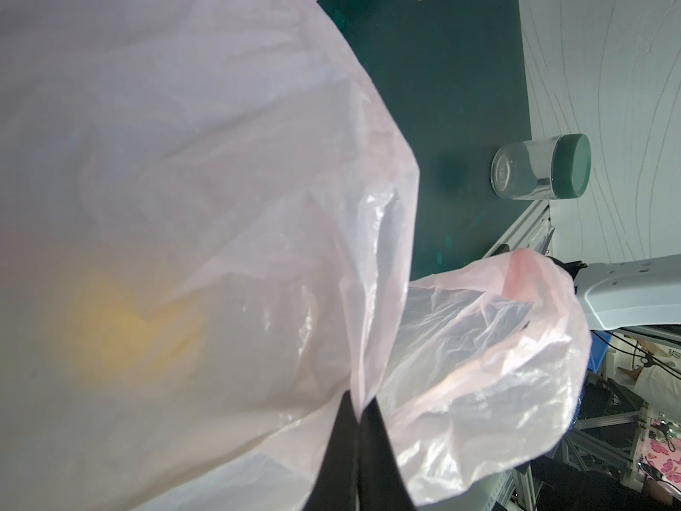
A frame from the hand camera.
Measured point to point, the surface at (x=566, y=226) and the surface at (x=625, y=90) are 10 inches apart.
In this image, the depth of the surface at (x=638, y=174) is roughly 18 inches.
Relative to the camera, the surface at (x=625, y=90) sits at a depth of 17 inches.
